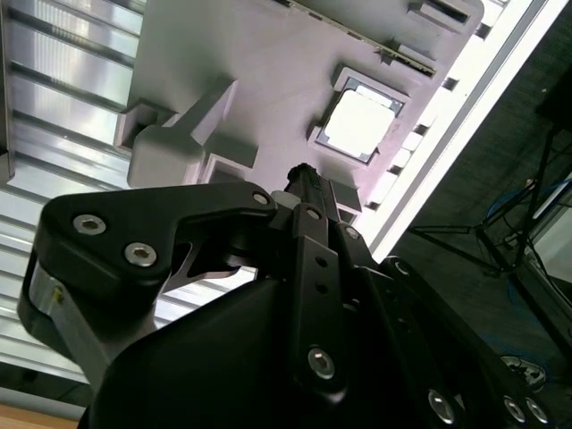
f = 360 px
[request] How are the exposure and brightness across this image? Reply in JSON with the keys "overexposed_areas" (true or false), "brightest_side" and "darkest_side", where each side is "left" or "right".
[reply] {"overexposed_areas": true, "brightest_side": "left", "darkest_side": "right"}
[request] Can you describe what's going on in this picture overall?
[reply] A black robotic gripper with silver screws reaches over a grey board-like fixture that holds a bright, square piece in a frame. The fixture rests on a ribbed, silver metal surface. A dark floor with a black stand and some cables can be seen to the right.
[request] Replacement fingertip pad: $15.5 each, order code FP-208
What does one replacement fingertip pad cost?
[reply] One replacement fingertip pad costs $15.5.
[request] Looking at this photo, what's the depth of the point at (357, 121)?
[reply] 26.6 centimetres.
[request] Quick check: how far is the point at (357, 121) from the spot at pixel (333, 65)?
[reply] 4.4 centimetres.
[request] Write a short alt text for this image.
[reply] A black robot gripper hovers over a grey fixture on a ribbed metal surface.
